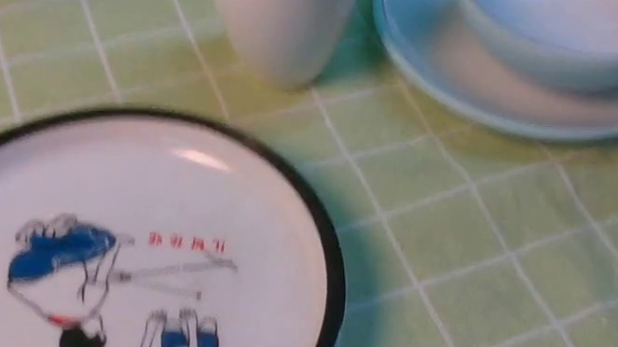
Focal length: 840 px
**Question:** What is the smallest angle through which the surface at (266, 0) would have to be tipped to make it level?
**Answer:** ~84°

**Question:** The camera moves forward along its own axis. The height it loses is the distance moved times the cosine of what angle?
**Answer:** ~41°

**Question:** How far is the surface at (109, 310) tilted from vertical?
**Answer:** ~90°

